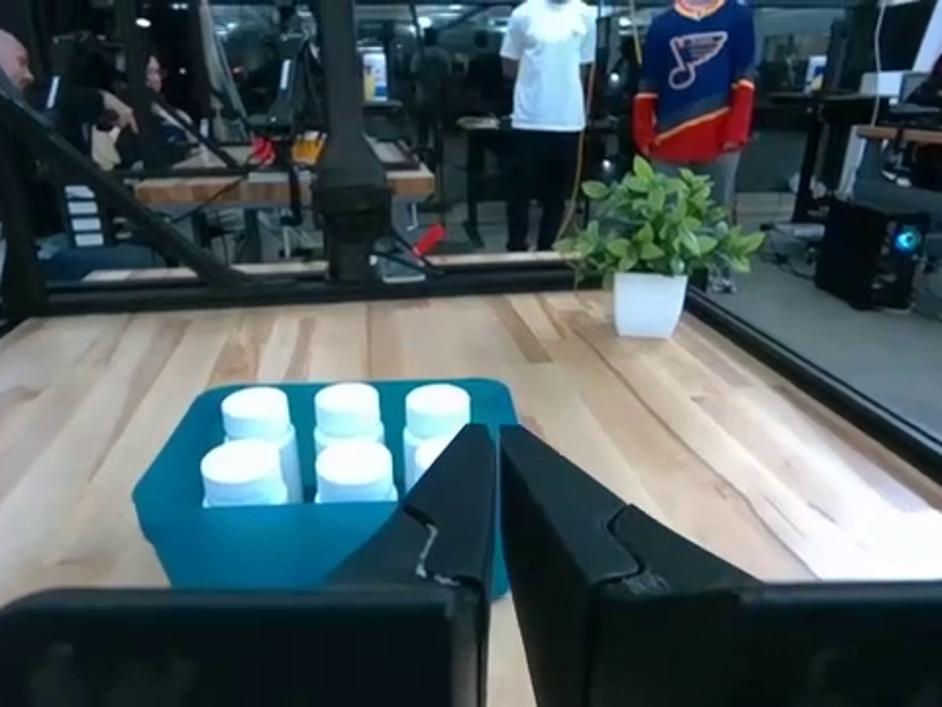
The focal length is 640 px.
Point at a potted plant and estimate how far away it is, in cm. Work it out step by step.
Position in the image: (656, 236)
Edge pixels: (603, 281), (709, 190)
Size in the image = sqrt((709 - 603)**2 + (281 - 190)**2) = 140 px
Actual size ~ 12.5 cm
Distance from the camera = focal length * actual size / size in the image = 640 * 12.5 / 140 = 57.1 cm
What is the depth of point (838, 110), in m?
3.552
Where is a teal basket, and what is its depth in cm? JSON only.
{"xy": [256, 546], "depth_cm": 28.4}
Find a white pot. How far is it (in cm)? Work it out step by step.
Position in the image: (648, 293)
Edge pixels: (615, 306), (681, 306)
Size in the image = 681 - 615 = 66 px
Actual size ~ 6.2 cm
Distance from the camera = focal length * actual size / size in the image = 640 * 6.2 / 66 = 60.1 cm
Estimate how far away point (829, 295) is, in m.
3.145
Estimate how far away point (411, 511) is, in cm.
7.4
